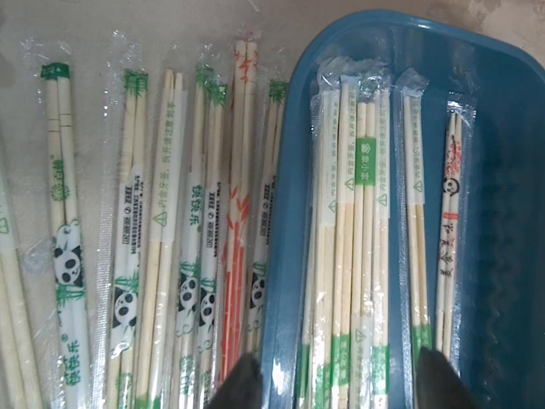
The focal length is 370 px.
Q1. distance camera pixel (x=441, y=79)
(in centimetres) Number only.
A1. 20.9

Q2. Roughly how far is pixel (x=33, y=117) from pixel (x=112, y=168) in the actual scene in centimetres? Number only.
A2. 4.0

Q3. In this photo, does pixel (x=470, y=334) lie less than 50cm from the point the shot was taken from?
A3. Yes.

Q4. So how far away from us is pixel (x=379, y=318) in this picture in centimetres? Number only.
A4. 21.8

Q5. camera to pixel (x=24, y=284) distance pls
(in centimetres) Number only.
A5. 20.4

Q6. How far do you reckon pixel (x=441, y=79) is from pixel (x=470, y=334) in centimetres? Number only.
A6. 15.9

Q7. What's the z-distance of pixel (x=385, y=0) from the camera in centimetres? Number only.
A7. 22.3

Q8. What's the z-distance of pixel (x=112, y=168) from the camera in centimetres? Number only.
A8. 20.5

